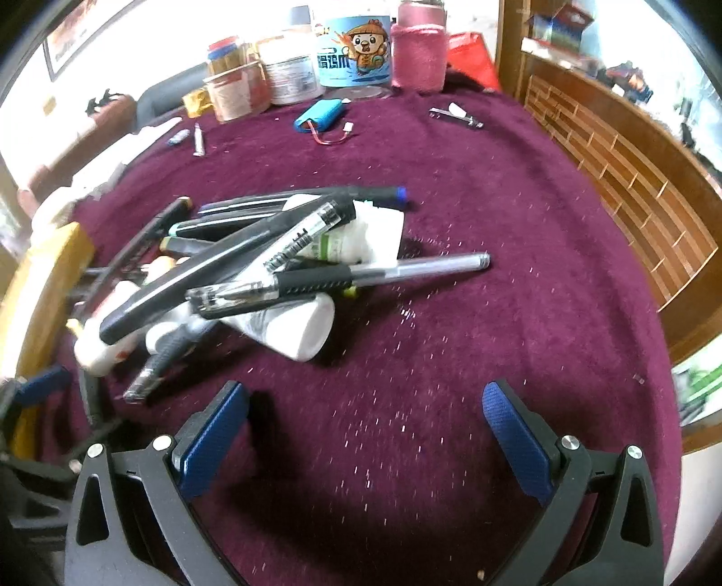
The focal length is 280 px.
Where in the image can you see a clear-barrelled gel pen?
(375, 273)

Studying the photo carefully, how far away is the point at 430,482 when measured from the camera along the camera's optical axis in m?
0.093

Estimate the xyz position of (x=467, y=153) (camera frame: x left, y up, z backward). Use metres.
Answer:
(-0.094, 0.135, -0.209)

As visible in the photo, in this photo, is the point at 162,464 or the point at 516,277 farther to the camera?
the point at 516,277

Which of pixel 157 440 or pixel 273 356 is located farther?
pixel 273 356

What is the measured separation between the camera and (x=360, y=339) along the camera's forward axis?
0.128m

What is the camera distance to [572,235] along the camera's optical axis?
0.154 m

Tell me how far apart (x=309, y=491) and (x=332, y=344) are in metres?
0.068

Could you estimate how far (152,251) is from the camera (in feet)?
0.570

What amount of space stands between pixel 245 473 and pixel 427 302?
119 mm

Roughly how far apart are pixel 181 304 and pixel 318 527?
11.4cm

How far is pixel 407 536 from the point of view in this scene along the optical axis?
0.081 metres

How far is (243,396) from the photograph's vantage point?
105mm

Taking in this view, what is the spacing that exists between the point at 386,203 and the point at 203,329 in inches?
4.98

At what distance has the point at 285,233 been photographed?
0.354 ft

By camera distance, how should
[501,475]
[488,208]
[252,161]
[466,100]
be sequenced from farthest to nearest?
[466,100] → [252,161] → [488,208] → [501,475]

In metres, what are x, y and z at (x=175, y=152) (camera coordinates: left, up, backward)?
(0.264, 0.217, -0.282)

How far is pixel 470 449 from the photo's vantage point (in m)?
0.099
